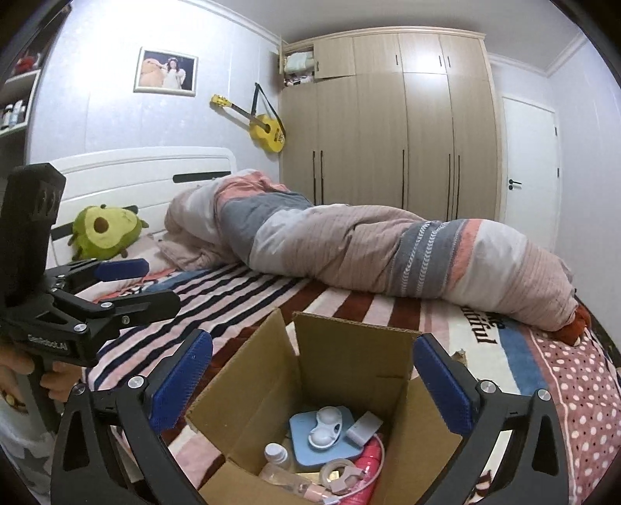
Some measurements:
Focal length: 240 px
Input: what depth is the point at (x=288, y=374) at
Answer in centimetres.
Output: Depth: 26.2 cm.
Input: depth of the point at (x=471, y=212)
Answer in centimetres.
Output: Its depth is about 168.7 cm.
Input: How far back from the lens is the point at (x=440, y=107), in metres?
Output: Maybe 1.492 m.
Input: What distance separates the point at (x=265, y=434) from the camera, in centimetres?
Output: That's 21.5 cm.
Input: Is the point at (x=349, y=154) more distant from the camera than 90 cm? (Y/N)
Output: Y
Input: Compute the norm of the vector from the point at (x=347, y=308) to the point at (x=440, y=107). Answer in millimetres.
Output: ~1994 mm
